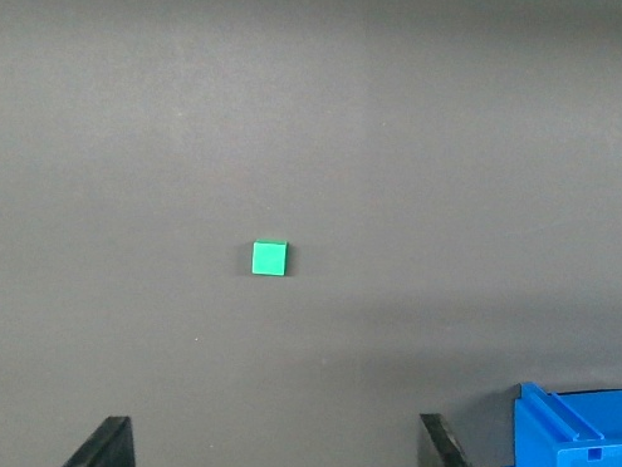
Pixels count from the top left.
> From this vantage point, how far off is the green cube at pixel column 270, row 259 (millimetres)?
578 millimetres
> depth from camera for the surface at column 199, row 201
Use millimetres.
580 millimetres
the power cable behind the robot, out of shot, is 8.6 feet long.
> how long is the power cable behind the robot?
8.6 feet
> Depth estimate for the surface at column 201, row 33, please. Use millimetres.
562 millimetres
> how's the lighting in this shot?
a bit dim, with soft shadows
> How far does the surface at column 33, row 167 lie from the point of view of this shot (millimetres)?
575 millimetres
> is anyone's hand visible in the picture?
no, there aren't any hands in view.
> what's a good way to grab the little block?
grip it gently by two opposite sides
